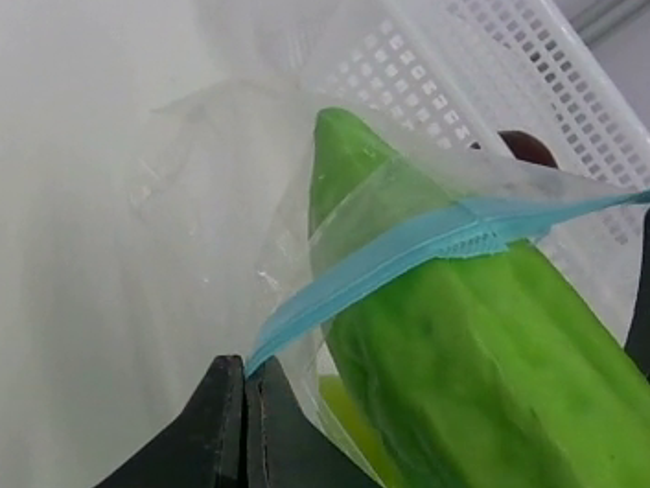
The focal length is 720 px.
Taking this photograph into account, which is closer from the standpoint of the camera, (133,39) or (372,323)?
(372,323)

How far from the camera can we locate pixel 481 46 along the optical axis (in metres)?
0.63

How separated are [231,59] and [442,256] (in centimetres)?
35.3

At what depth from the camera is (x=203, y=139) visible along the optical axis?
40.3cm

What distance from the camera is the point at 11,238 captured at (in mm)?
288

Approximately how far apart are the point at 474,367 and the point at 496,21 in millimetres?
548

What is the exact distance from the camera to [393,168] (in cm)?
15.4

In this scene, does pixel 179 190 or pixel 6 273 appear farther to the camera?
pixel 179 190

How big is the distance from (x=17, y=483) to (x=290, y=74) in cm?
33.2

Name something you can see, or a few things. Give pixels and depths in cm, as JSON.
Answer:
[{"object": "zipper strip", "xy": [415, 249], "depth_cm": 13.6}]

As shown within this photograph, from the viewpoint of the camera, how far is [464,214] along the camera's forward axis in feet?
0.47

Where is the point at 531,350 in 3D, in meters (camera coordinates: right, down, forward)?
(0.035, 0.018, 0.127)

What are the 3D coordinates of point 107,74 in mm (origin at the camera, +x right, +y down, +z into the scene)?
(-115, -89, 374)

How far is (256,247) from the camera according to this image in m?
0.39

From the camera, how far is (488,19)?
62.2 centimetres

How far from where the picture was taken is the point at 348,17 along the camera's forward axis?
427 millimetres

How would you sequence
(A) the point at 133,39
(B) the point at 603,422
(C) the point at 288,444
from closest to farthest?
(C) the point at 288,444, (B) the point at 603,422, (A) the point at 133,39
